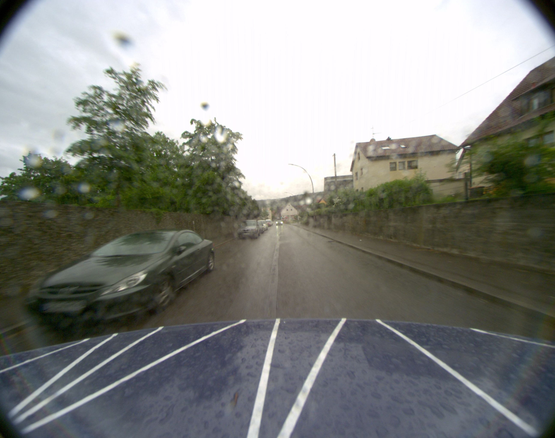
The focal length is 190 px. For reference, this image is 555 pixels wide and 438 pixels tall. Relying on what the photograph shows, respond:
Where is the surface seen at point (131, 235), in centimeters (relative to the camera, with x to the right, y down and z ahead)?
(-622, 59, 824)

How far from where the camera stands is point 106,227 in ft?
23.3

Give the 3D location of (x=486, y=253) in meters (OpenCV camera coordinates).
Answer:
(5.75, 0.90, 5.40)

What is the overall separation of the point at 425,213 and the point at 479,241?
91.3 inches

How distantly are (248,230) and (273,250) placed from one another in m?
6.39

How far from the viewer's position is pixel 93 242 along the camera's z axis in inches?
259

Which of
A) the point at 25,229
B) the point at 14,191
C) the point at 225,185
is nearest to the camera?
the point at 25,229

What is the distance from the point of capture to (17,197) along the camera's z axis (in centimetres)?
2642

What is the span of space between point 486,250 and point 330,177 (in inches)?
1668

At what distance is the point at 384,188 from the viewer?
1149 centimetres

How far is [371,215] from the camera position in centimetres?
1236

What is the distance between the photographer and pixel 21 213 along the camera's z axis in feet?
15.7

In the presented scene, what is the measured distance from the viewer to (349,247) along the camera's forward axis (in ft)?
34.2

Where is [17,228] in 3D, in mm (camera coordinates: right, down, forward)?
(-6308, 177, 4714)

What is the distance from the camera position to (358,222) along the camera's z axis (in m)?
14.3

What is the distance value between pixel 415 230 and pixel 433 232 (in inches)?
39.5

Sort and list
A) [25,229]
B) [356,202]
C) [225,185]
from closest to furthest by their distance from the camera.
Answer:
[25,229] < [356,202] < [225,185]

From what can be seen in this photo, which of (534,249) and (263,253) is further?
(263,253)

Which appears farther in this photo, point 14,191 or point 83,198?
point 14,191

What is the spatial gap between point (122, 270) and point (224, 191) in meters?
15.2

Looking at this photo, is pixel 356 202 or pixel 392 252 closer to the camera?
pixel 392 252

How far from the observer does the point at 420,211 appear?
796cm

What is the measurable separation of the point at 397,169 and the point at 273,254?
2388 centimetres
